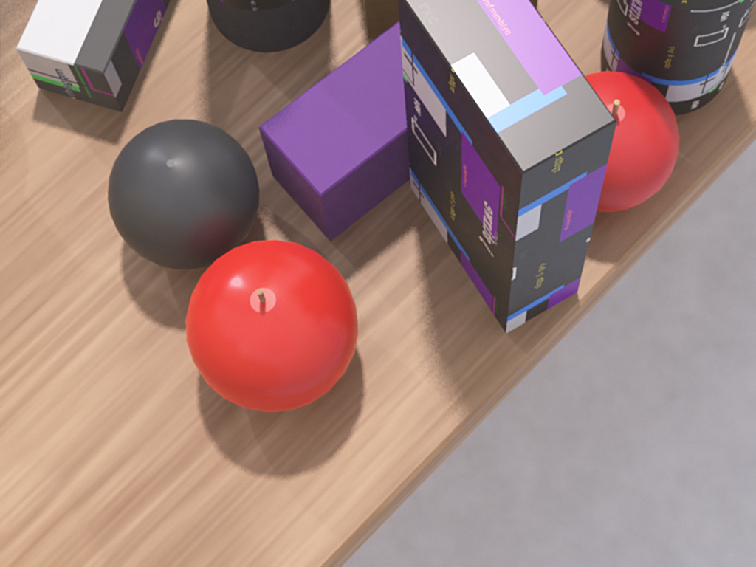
Operator: How far from the camera would you say the block near (344, 138) is?
Robot: Estimated at 64.9 cm.
Operator: For this image, determine the depth of the ball near (183, 193).
Robot: The camera is 63.3 cm from the ball near (183, 193).
Operator: The surface at (391, 1): more than 49 cm from the lens or not? Write 1 for yes and 0 for no.
Robot: 1
